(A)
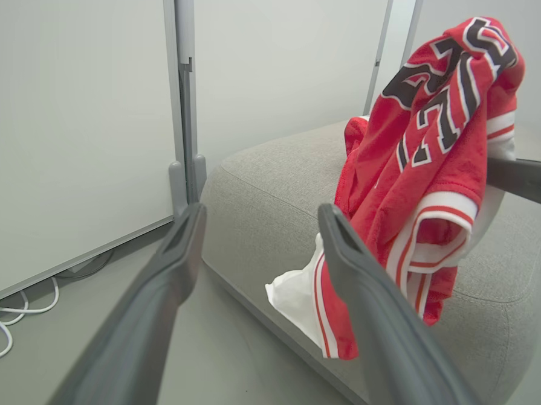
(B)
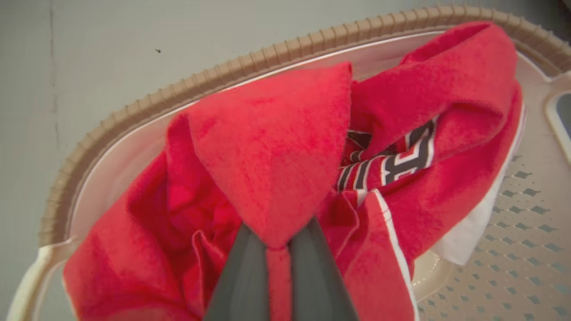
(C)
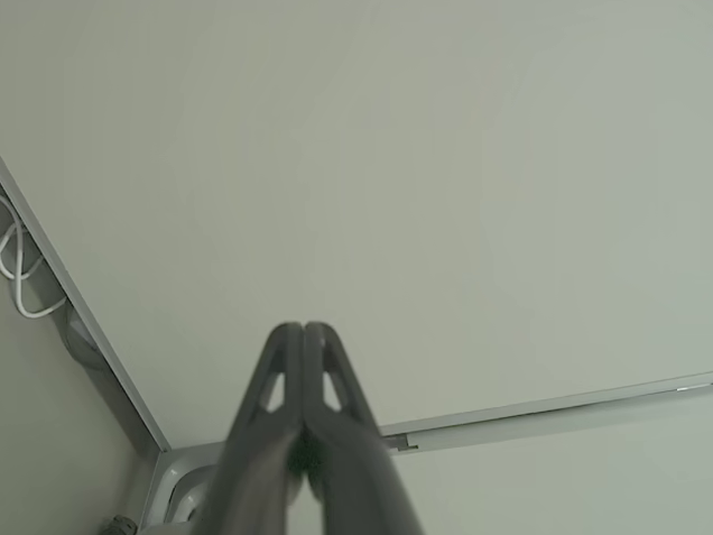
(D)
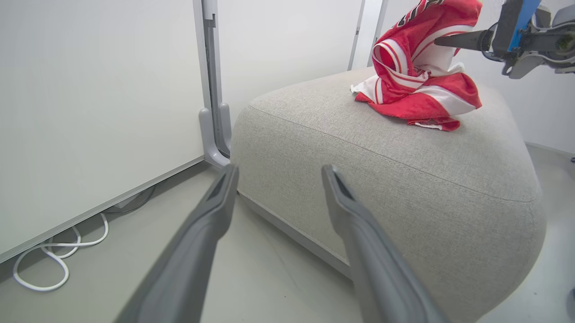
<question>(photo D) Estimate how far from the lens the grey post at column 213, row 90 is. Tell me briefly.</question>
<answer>28.0 inches from the camera.</answer>
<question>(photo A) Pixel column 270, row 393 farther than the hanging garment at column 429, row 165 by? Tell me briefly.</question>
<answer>Pixel column 270, row 393 sits 14.5 inches further back.</answer>
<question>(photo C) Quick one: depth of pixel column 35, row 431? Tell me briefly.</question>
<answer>28.3 inches from the camera.</answer>
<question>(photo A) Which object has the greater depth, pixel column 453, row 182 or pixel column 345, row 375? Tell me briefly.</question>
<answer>It's pixel column 345, row 375.</answer>
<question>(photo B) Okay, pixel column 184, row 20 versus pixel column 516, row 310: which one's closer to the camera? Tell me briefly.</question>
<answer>pixel column 516, row 310</answer>
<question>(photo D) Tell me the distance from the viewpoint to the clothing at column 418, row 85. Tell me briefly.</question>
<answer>Roughly 14.0 inches from the viewpoint.</answer>
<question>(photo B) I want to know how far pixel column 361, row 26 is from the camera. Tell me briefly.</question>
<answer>4.4 inches or so.</answer>
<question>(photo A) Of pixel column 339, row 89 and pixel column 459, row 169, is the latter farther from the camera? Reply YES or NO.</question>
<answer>NO</answer>
